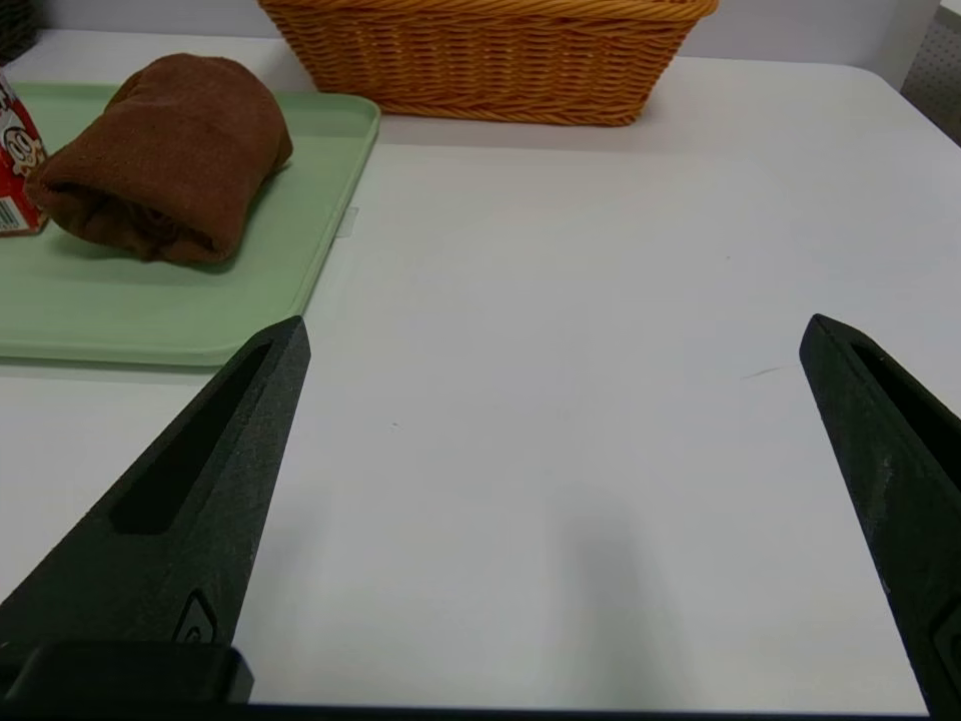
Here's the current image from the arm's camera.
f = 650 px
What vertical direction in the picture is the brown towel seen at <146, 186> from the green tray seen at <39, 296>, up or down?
Up
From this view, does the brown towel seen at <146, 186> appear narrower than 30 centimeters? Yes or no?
Yes
